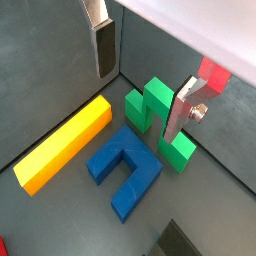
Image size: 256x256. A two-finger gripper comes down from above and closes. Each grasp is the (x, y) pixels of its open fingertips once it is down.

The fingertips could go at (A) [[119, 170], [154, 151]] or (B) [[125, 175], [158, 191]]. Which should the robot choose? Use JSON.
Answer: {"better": "B", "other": "blocked"}

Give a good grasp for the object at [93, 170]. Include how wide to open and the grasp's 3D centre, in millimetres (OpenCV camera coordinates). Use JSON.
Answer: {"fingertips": [[98, 145], [124, 171]], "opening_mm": 70, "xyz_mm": [-27, 43, 315]}

